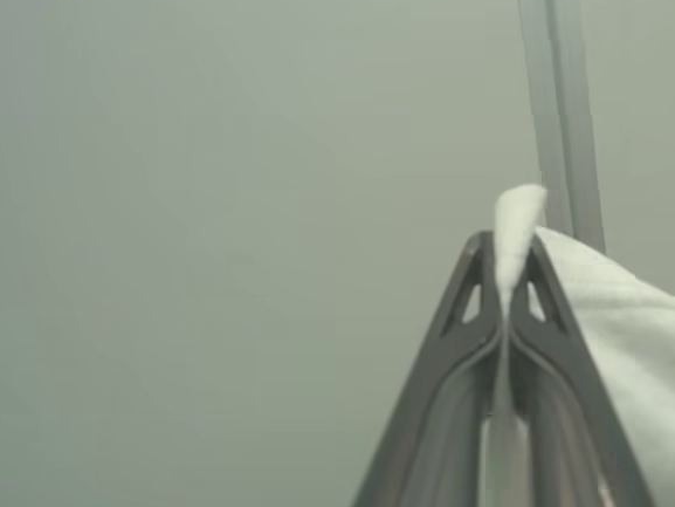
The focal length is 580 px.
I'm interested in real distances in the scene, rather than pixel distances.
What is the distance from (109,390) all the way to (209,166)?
0.240m

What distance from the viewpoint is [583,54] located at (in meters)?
0.598

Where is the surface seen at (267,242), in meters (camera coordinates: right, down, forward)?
(-0.067, -0.012, 0.620)

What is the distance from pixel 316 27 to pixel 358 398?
15.37 inches

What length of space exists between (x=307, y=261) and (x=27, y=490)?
346mm

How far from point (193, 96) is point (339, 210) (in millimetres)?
181

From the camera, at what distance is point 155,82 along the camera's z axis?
615mm

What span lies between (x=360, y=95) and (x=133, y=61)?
22.1 centimetres

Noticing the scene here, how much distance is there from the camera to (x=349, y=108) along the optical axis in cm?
60.9

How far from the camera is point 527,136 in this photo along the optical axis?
0.602 m

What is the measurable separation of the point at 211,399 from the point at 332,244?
0.647ft

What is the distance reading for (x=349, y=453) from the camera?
0.633m

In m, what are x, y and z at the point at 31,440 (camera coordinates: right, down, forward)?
(-0.288, 0.180, 0.645)

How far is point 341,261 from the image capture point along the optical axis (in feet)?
2.028

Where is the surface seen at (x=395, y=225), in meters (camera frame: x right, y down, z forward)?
(0.062, -0.030, 0.613)

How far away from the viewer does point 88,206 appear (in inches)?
24.55

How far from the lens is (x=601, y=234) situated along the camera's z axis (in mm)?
609

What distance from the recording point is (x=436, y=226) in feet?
2.007
